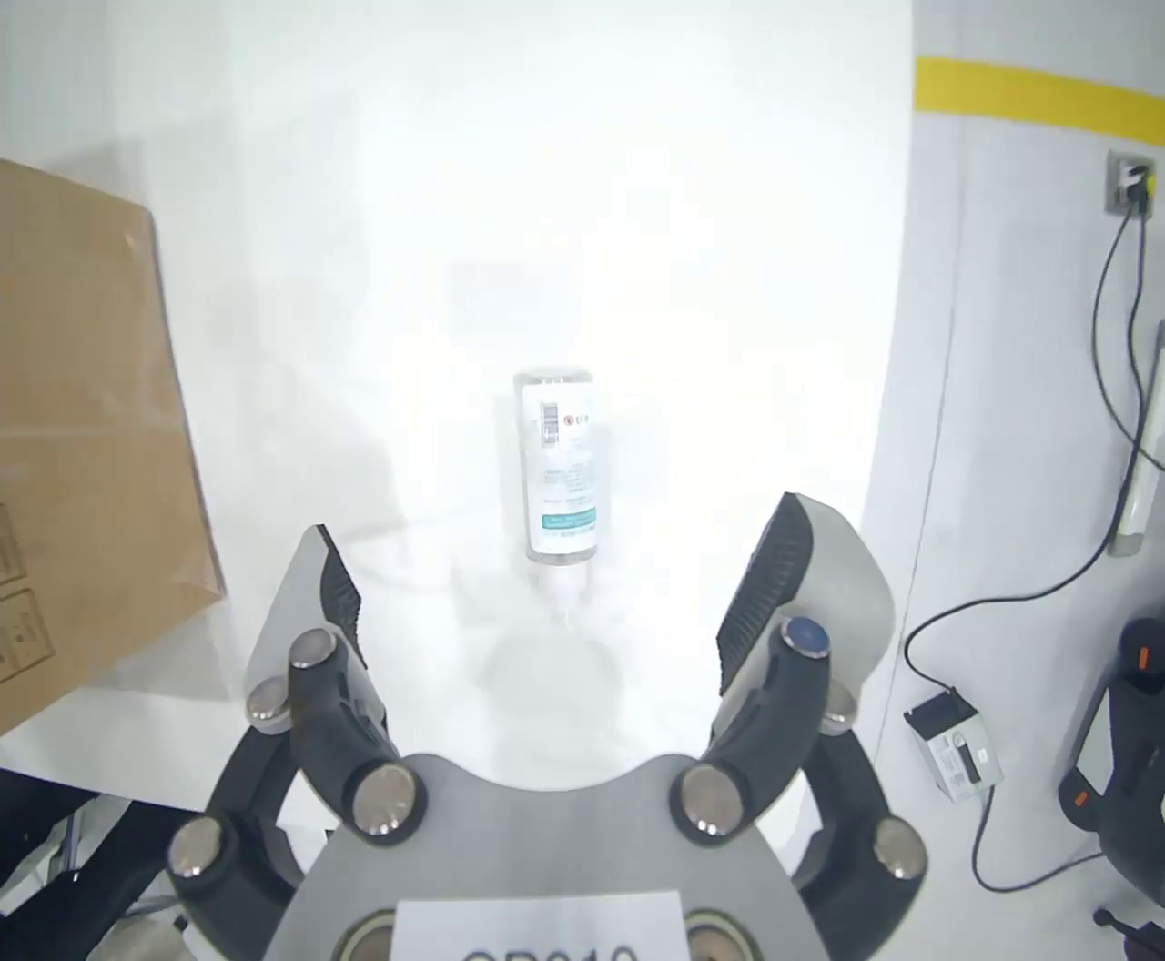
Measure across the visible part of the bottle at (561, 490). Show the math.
True size ≈ 3.6 cm
Edges: (523, 493), (595, 488)
Size in pixels = √((595 - 523)² + (493 - 488)²) = 72 px
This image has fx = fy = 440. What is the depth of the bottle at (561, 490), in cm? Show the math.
Depth = focal length × true size / size in pixels = 440 × 3.6 / 72 = 22.0 cm
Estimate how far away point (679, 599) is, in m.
0.265
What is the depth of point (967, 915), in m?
1.106
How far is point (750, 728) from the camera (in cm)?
6.5
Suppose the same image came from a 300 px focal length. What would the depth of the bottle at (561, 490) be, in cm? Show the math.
Depth = focal length × true size / size in pixels = 300 × 3.6 / 72 = 15.0 cm
